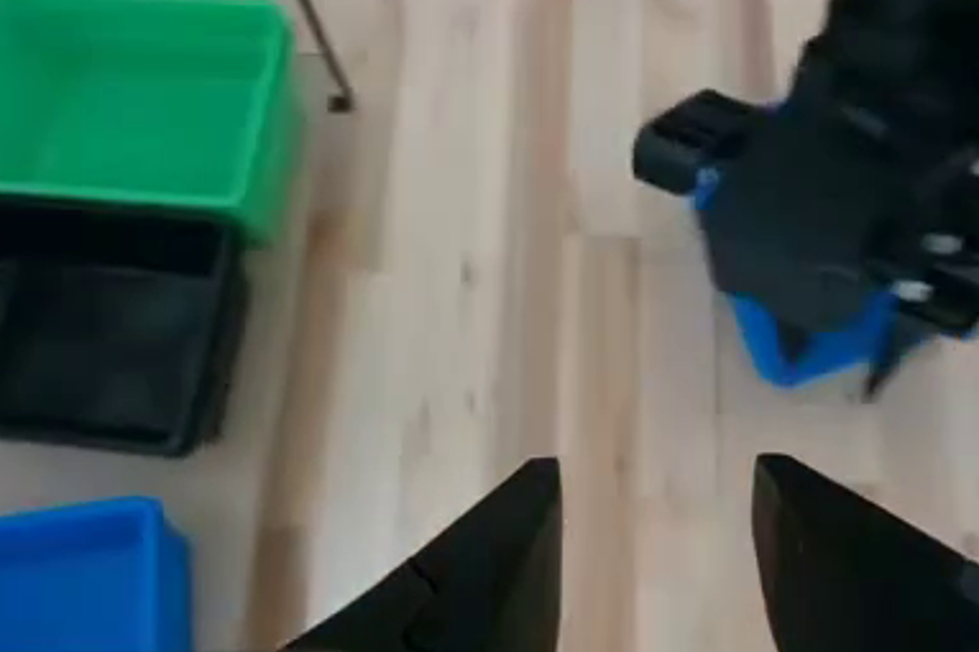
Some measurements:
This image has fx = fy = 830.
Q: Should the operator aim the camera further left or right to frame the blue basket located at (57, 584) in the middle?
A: Left.
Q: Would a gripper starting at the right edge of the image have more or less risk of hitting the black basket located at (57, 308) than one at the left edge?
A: Less.
